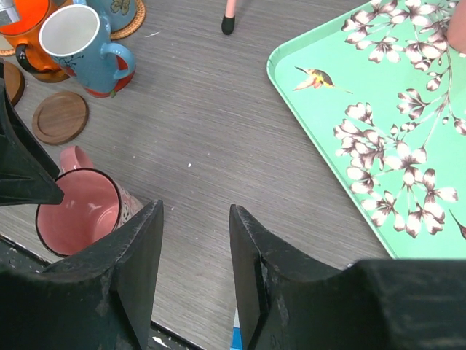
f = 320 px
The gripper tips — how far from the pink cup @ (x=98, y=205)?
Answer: 23.0 centimetres
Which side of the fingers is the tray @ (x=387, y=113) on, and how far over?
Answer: 24.1 centimetres to the right
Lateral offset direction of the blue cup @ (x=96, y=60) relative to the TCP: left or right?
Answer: left
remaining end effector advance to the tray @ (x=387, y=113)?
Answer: 23.2 centimetres
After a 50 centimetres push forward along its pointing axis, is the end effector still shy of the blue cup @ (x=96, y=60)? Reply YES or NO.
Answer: NO
